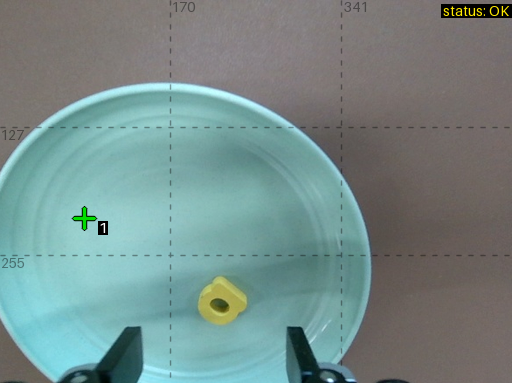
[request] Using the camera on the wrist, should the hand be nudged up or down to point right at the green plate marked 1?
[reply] Up
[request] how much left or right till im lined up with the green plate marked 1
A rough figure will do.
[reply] Left by 7 centimetres
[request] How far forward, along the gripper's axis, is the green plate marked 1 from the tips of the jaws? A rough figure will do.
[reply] Around 3 centimetres
